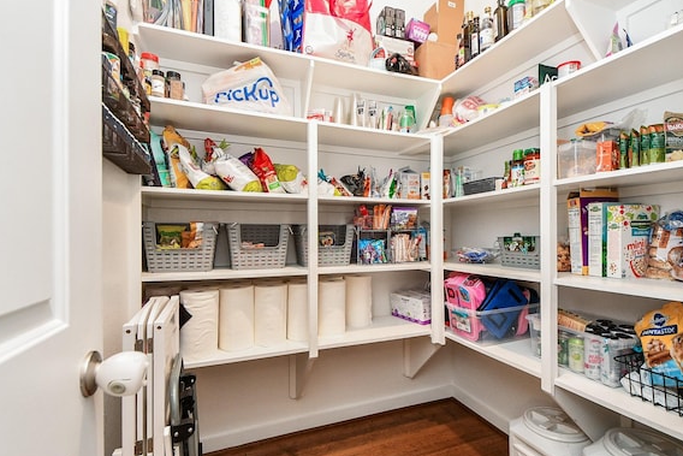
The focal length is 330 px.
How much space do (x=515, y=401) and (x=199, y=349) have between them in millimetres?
1771

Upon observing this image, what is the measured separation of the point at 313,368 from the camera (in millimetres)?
2079

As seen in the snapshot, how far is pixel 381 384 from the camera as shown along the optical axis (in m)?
2.23

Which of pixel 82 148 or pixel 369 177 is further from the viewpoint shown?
pixel 369 177

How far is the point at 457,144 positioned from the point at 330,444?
76.9 inches

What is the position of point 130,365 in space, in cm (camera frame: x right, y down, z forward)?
(-30, 19, 48)

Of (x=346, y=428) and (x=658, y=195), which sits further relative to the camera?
(x=346, y=428)

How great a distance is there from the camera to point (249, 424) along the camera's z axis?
6.36 feet

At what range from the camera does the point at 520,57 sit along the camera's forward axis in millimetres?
1730

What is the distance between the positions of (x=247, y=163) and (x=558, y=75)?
4.89ft

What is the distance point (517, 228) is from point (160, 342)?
1.78 metres

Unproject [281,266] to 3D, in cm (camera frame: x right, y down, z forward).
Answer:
(-31, 20, 173)

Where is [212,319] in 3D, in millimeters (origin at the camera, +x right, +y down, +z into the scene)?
(-608, 433, 1586)

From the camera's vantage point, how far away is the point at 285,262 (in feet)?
5.98

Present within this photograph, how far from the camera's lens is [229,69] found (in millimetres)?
1778

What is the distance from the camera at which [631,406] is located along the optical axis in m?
1.01

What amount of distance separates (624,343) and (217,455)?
6.57 feet

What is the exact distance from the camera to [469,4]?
2.27 meters

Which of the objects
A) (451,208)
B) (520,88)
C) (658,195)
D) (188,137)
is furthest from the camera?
(451,208)

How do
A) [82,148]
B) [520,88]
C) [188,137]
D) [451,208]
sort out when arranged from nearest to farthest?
[82,148] → [520,88] → [188,137] → [451,208]

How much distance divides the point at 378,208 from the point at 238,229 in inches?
30.5

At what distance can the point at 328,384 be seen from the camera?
6.93 feet

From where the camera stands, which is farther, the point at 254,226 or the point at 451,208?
the point at 451,208
